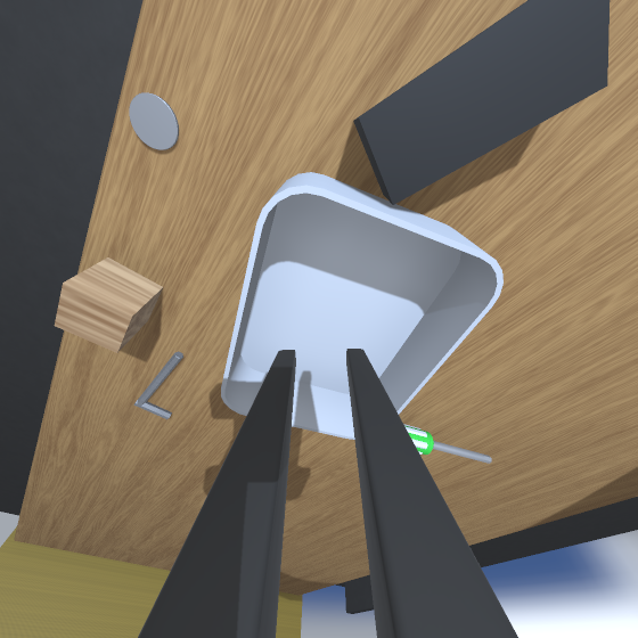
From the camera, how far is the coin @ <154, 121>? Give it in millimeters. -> 129 millimeters.
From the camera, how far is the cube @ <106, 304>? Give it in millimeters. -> 149 millimeters.
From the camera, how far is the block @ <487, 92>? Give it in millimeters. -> 102 millimeters.
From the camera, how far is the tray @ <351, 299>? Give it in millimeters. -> 182 millimeters.
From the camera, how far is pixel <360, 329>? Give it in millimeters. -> 197 millimeters.
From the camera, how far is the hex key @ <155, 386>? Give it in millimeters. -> 233 millimeters.
